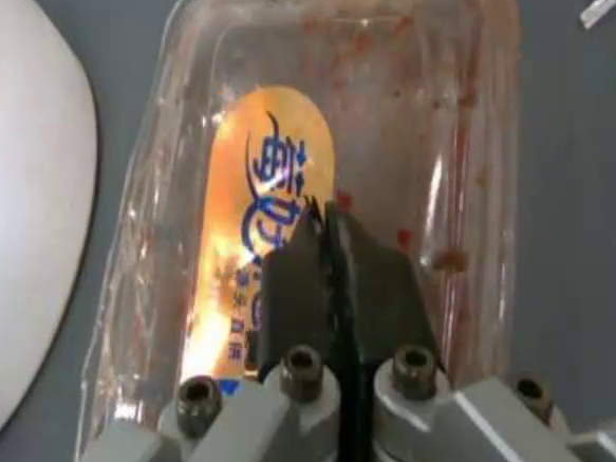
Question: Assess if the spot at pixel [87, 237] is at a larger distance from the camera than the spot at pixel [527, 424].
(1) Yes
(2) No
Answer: 1

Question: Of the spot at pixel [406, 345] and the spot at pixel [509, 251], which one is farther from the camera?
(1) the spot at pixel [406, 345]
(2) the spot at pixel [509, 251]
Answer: 2

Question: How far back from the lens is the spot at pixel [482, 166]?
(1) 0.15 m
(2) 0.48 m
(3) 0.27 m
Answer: 1

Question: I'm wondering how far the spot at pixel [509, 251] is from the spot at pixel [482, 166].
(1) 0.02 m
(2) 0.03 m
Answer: 1

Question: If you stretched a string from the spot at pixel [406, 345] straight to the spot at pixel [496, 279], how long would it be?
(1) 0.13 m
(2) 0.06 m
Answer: 2

